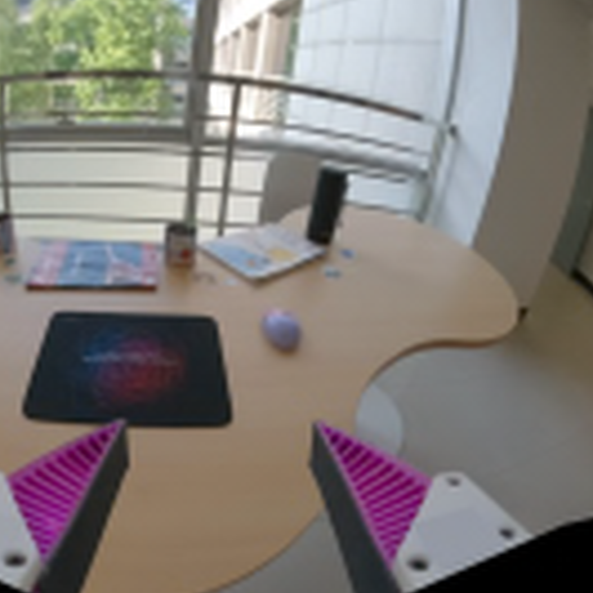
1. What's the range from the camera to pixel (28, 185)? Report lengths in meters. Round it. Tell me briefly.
I'd estimate 1.7 metres.
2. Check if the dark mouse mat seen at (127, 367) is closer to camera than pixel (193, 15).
Yes.
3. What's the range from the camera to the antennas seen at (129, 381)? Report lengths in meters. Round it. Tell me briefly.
I can't tell, because I don't see any antennas.
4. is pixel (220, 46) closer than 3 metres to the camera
Yes.
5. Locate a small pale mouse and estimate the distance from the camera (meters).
(283, 332), 0.7 metres
